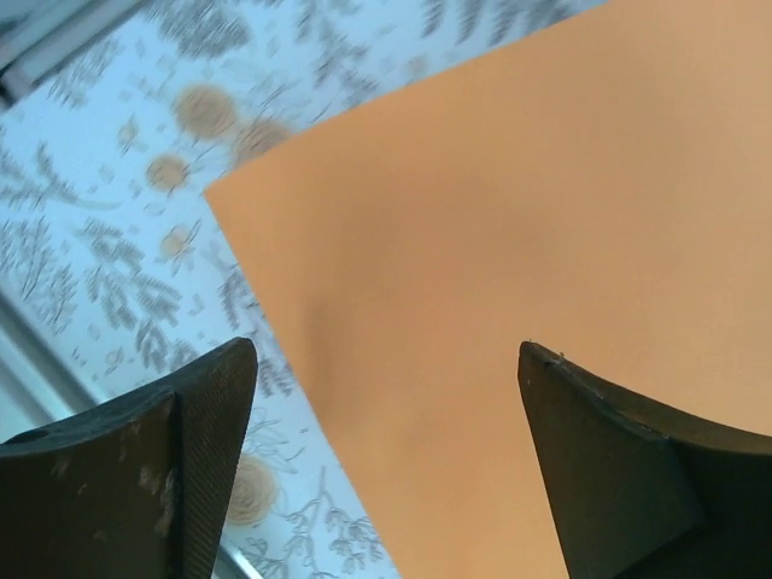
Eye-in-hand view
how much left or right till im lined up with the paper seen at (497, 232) Right 0.056 m
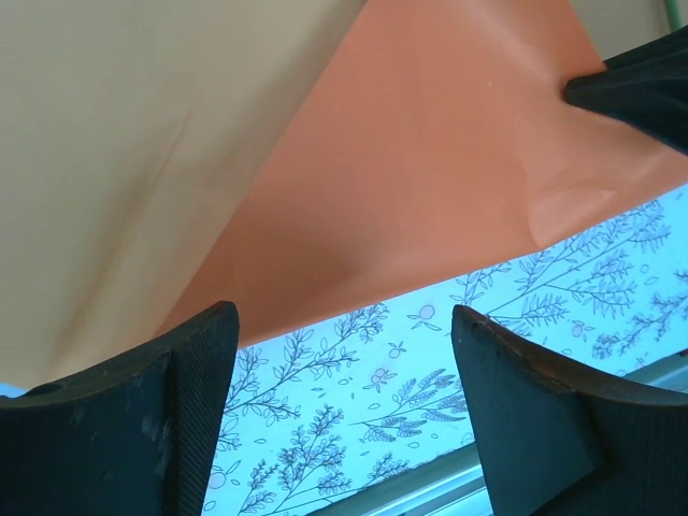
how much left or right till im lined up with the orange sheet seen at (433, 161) Right 0.044 m
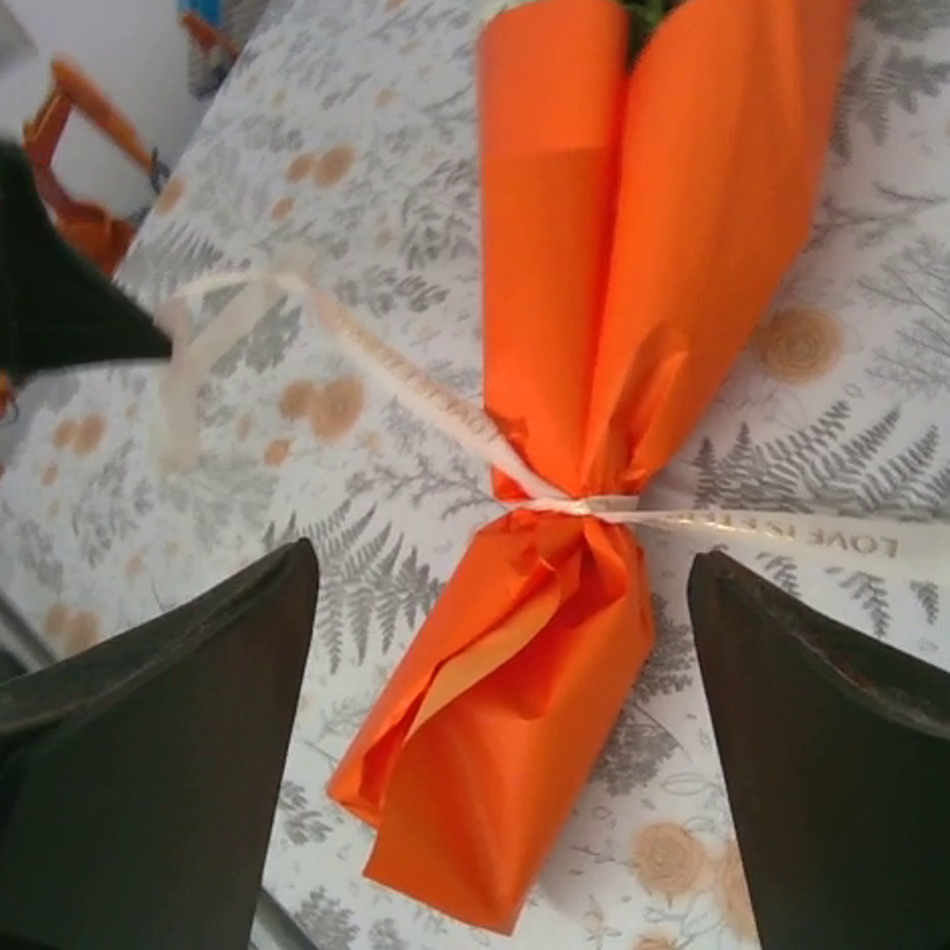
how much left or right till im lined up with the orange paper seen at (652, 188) Right 0.060 m
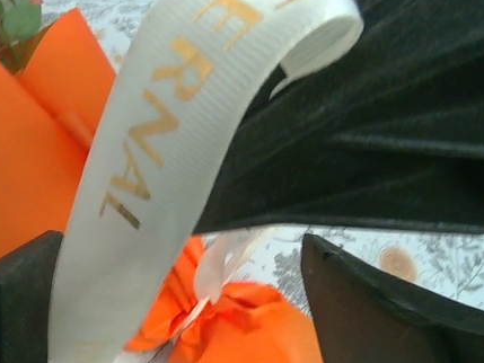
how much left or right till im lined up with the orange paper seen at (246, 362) Right 0.040 m
